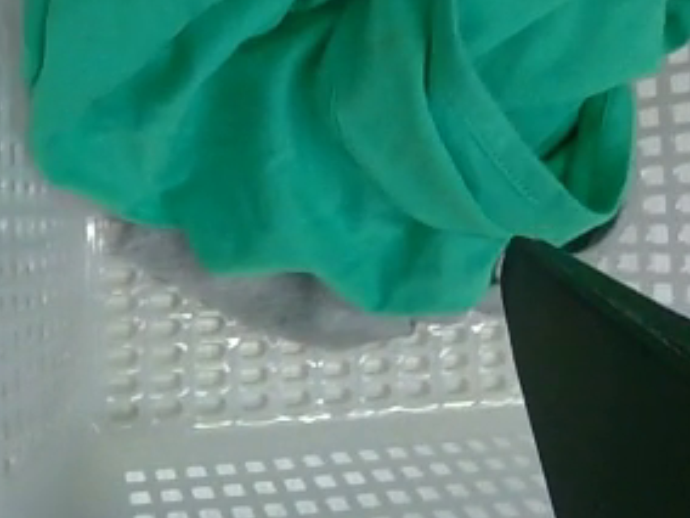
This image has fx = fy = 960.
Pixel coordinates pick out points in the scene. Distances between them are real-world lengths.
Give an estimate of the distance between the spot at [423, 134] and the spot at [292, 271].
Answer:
75 mm
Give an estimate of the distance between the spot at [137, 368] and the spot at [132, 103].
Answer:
111 mm
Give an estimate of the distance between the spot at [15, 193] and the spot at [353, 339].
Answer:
134 mm
